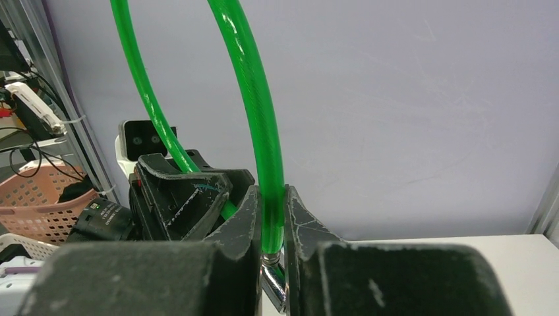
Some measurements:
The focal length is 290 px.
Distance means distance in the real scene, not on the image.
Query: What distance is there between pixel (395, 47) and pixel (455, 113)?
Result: 18.7 cm
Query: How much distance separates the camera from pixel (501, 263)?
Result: 59.8 cm
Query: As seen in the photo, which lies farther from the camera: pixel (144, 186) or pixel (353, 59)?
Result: pixel (353, 59)
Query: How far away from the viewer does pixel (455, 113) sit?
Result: 55.7 cm
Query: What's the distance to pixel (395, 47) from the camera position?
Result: 50.1 cm
